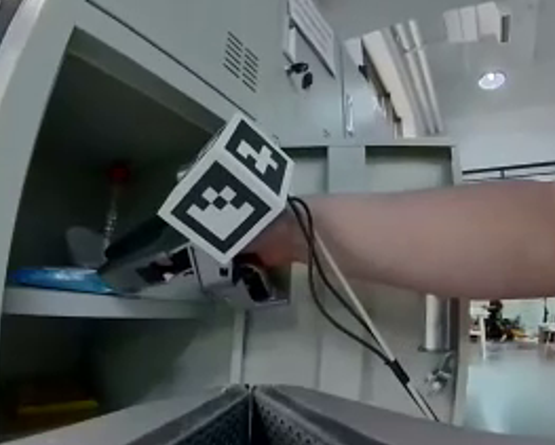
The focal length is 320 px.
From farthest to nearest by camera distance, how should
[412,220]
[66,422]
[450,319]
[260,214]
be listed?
[66,422]
[450,319]
[412,220]
[260,214]

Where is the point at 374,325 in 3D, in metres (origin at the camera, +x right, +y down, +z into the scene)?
(0.107, 0.112, 0.336)

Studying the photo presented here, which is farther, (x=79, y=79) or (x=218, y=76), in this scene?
(x=218, y=76)

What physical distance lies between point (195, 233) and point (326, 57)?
23.51 inches

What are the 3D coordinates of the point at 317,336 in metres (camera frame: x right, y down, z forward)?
(0.045, 0.125, 0.338)

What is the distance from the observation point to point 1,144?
0.516ft

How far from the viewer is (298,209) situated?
0.253m

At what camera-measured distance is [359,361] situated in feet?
1.046

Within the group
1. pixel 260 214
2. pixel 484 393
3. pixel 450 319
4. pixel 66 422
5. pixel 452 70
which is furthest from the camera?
pixel 452 70

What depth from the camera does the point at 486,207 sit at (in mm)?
232

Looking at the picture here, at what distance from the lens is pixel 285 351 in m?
0.345

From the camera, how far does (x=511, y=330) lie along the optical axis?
4.664m

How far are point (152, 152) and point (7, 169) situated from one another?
31.4 centimetres

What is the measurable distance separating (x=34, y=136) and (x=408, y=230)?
0.282 m

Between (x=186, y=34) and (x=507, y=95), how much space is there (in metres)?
6.832

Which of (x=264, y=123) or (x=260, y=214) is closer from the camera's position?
(x=260, y=214)

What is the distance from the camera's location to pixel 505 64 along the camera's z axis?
449.5 centimetres

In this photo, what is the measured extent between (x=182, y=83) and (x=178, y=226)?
0.172 meters

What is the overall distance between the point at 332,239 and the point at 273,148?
0.087 metres

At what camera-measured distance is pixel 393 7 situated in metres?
1.468

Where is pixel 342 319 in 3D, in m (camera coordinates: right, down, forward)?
(0.071, 0.104, 0.334)

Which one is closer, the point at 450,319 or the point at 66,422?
the point at 450,319

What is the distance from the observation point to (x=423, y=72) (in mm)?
5009
